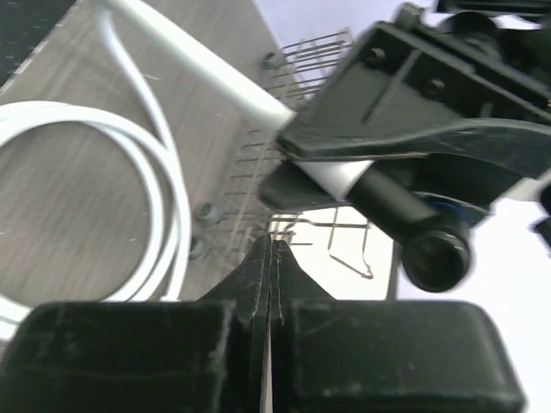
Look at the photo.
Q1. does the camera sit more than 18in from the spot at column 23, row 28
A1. no

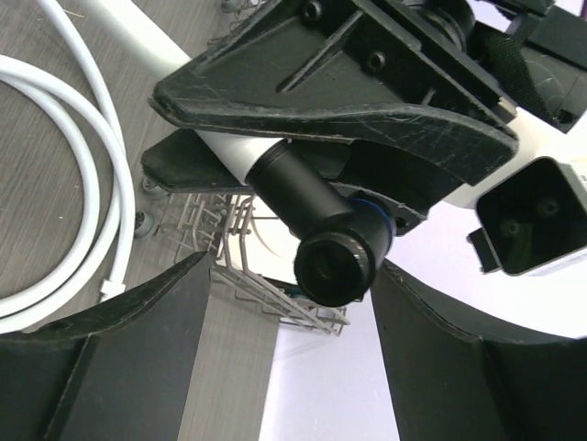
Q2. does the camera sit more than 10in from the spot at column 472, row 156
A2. no

